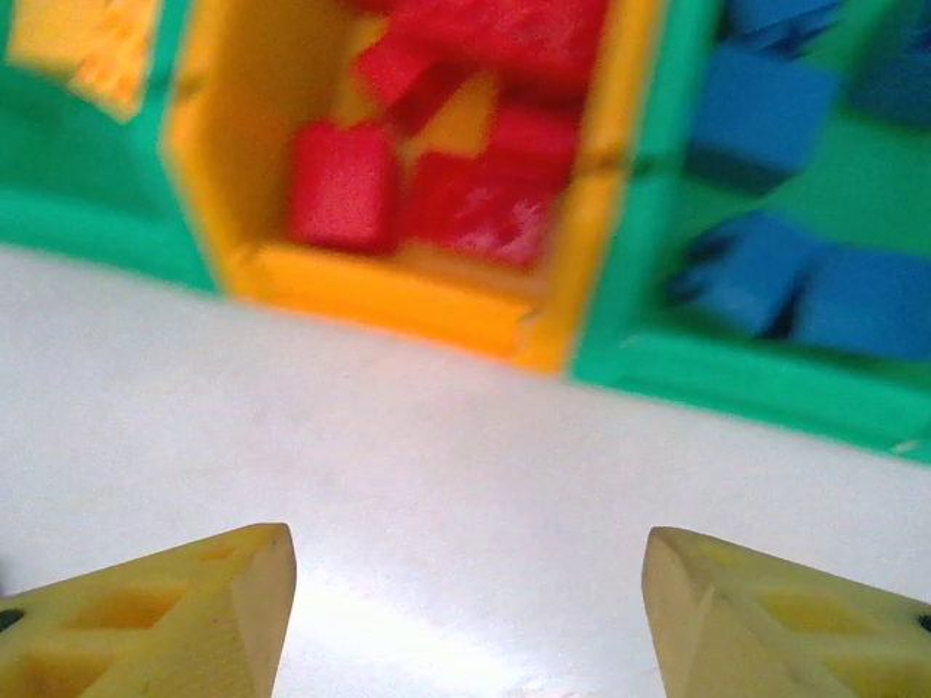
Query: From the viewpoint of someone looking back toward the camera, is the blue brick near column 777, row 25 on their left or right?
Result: left
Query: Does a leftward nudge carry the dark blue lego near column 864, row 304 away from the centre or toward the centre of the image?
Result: toward the centre
